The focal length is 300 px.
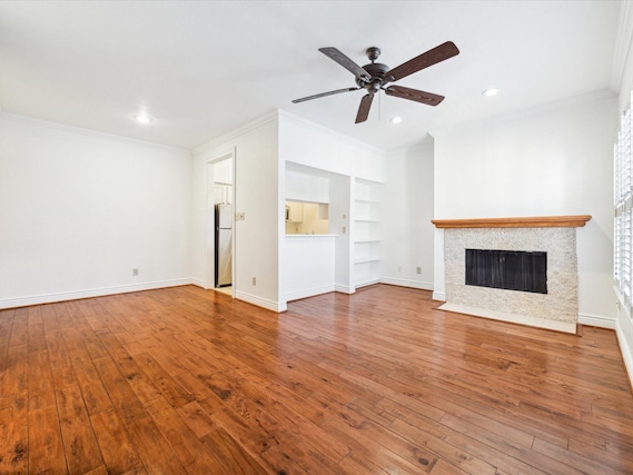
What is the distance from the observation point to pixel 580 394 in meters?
1.99

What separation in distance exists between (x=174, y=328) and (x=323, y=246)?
8.46 feet

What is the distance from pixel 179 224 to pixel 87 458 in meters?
4.72

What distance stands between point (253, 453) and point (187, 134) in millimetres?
4664

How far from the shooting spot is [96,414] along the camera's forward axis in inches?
69.5

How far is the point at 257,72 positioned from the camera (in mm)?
2934

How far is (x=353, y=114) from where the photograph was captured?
3.93 m

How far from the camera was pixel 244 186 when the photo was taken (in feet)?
14.7

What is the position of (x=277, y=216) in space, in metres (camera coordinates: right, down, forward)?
(-0.51, -0.28, 3.93)

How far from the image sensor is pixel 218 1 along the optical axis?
2.04 meters

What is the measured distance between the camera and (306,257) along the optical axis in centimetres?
478

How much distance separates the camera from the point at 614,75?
2930mm

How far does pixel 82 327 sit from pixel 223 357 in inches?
76.7

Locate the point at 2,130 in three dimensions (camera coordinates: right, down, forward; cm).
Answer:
(-416, -142, 397)

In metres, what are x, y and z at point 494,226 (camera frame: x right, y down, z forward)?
(2.34, -0.15, 3.93)

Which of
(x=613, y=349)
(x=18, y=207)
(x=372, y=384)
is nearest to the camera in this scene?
(x=372, y=384)

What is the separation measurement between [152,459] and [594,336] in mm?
3975

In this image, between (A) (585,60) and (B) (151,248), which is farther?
(B) (151,248)

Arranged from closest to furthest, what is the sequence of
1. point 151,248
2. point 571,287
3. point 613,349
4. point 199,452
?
point 199,452 → point 613,349 → point 571,287 → point 151,248

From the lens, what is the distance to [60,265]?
444 cm

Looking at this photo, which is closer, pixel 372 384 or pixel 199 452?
pixel 199 452

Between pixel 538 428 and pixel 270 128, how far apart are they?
3884mm

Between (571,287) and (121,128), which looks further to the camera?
(121,128)
